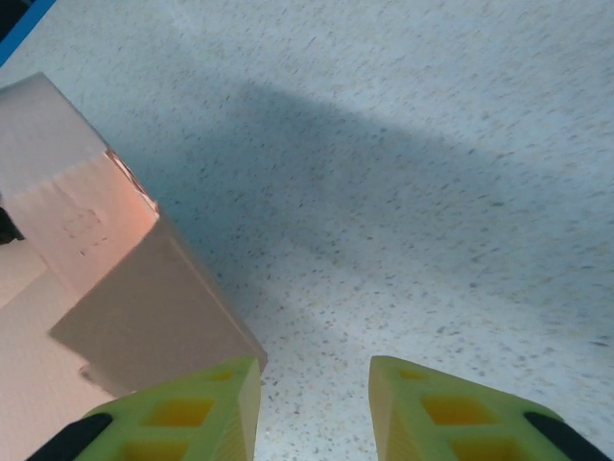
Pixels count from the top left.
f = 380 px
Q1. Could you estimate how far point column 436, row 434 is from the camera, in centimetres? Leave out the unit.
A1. 5.8

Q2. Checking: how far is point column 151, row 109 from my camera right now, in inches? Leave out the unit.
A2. 16.4

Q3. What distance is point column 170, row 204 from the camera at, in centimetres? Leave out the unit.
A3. 35.6

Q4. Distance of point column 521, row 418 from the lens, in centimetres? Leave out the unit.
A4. 6.2

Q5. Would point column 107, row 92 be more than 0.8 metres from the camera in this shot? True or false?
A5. False.

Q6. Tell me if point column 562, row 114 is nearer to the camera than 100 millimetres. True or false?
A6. False.

